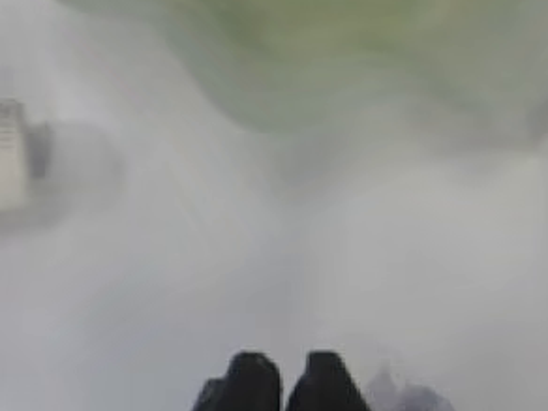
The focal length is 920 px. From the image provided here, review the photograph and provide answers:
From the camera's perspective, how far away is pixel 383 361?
29.8cm

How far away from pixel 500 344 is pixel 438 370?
0.91 inches

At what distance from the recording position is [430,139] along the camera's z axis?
0.312 metres

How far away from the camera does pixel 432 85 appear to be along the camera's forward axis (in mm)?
315

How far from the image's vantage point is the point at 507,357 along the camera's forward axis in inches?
11.98

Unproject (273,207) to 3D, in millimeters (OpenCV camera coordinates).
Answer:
(0, 1, 301)

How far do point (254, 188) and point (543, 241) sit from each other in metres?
0.100

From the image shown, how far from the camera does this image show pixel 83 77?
0.298m

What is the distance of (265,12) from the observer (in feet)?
1.004

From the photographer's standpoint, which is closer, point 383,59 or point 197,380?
point 197,380

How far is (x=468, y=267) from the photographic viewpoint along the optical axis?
0.307m

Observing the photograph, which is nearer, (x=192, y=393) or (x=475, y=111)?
(x=192, y=393)

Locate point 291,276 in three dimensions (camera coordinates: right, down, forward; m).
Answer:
(0.006, 0.023, 0.298)

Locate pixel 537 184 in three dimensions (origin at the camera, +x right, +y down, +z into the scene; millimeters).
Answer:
(90, -7, 315)

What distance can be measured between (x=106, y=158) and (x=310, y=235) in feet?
0.231

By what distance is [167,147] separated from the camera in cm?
29.9

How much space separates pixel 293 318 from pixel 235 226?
0.115 ft

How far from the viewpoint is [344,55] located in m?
0.311

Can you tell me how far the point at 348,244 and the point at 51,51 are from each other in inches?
4.52

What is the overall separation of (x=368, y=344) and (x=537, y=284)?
0.062 m

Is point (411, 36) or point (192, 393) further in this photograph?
point (411, 36)
